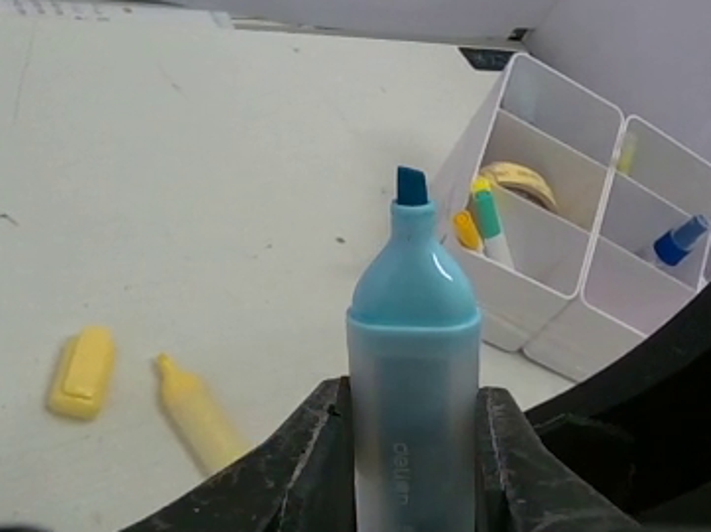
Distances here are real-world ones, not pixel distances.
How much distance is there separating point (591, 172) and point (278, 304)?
0.240 metres

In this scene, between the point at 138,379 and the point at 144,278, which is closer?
the point at 138,379

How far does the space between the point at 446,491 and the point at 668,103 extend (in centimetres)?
77.0

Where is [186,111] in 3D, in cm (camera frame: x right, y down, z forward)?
(-11.6, -10.7, 56.3)

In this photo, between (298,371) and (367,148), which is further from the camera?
(367,148)

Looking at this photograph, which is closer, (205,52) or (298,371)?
(298,371)

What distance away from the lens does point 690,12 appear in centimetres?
77.5

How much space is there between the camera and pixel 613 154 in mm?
544

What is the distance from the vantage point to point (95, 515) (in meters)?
0.364

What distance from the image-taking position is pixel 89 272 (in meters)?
0.446

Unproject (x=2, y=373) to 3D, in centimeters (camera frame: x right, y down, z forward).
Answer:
(-16.9, 5.2, 39.0)

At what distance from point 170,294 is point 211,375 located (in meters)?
0.056

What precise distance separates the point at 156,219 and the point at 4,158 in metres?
0.088

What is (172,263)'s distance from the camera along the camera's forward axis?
0.475m

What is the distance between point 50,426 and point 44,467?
21mm

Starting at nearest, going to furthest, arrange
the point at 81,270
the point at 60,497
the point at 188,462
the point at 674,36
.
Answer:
the point at 60,497, the point at 188,462, the point at 81,270, the point at 674,36

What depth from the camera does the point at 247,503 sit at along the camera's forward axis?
3.46 inches

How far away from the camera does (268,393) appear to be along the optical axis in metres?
0.444

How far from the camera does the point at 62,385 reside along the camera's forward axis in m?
0.381

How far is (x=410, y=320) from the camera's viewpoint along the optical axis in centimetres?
13.0

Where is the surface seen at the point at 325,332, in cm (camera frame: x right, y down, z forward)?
(-1.7, 4.2, 49.0)

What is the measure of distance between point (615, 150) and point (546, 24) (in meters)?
0.424

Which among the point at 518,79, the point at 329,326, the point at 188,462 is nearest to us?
the point at 188,462
